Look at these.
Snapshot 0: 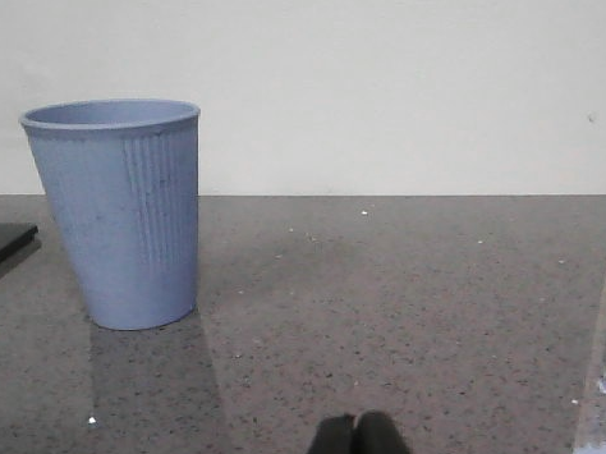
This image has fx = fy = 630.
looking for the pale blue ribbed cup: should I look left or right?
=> left
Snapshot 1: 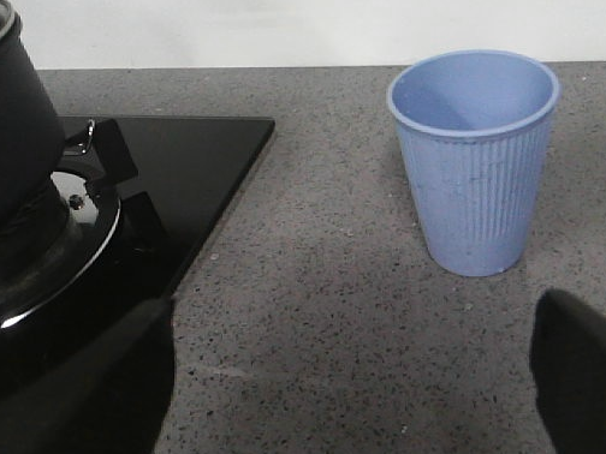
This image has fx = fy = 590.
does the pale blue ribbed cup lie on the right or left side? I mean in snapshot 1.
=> right
